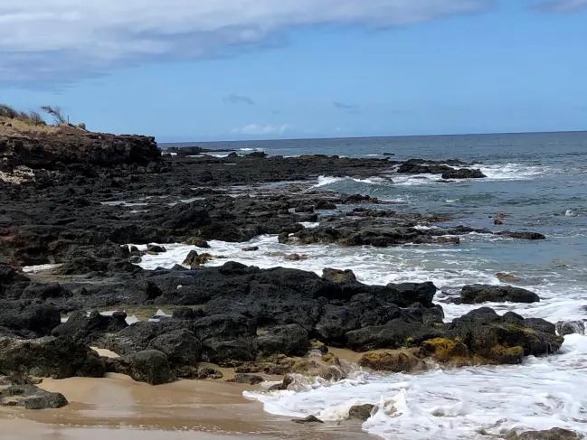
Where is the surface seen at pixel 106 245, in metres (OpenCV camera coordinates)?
(-3.82, 0.51, 18.71)

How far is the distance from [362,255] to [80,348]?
11.7m

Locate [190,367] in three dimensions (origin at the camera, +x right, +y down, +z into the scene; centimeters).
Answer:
(-99, 138, 889)

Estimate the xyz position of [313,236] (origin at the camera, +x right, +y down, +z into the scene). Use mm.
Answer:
(438, 359, 22211)

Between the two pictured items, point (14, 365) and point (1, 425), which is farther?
point (14, 365)

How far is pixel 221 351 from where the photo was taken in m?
9.46

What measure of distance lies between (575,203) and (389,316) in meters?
21.9

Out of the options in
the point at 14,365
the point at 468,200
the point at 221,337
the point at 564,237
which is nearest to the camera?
the point at 14,365

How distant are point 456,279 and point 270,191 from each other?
75.8 feet

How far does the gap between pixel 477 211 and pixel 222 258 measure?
13.6 m

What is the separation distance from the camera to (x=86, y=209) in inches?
1094

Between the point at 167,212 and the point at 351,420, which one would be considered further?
the point at 167,212

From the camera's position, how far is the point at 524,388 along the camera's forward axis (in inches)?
345

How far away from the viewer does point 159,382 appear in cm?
841

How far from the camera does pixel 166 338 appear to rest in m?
9.29

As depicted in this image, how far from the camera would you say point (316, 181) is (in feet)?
157

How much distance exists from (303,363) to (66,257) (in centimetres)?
892

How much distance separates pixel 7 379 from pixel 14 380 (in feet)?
0.28

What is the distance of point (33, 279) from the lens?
14.4m

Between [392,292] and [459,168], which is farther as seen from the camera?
[459,168]

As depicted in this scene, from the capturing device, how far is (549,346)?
34.3 ft

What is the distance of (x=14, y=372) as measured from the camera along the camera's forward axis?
797cm

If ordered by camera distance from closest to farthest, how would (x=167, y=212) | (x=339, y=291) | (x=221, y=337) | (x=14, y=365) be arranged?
(x=14, y=365), (x=221, y=337), (x=339, y=291), (x=167, y=212)
